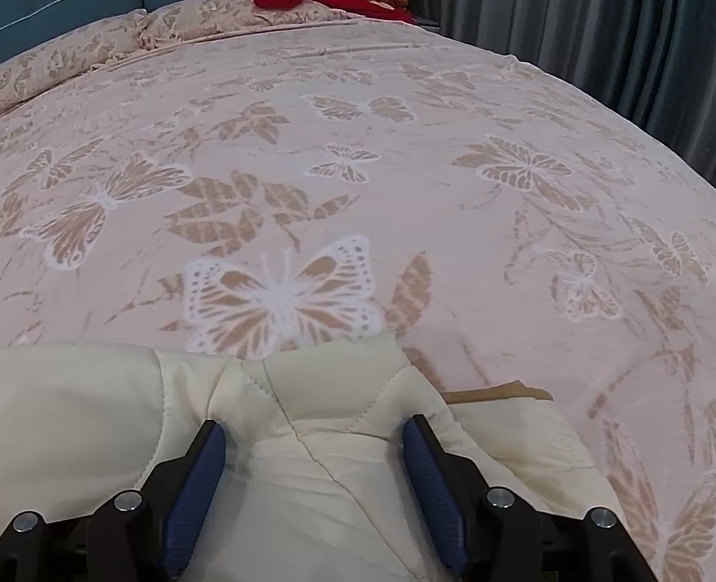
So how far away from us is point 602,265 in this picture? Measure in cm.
23.0 cm
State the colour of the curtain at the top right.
The curtain is a dark blue-grey.
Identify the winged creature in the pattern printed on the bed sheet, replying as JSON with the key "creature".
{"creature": "butterfly"}
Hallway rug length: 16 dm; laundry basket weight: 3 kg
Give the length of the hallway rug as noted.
16 dm
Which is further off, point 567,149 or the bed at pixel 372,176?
Point 567,149
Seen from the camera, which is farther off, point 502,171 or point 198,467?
Point 502,171
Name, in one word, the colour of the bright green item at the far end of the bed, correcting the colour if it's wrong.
Red
